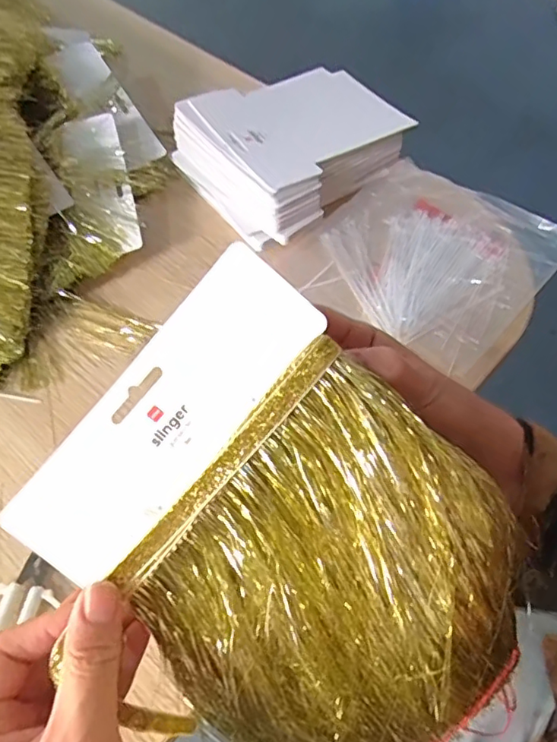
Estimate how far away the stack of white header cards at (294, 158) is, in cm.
56.2
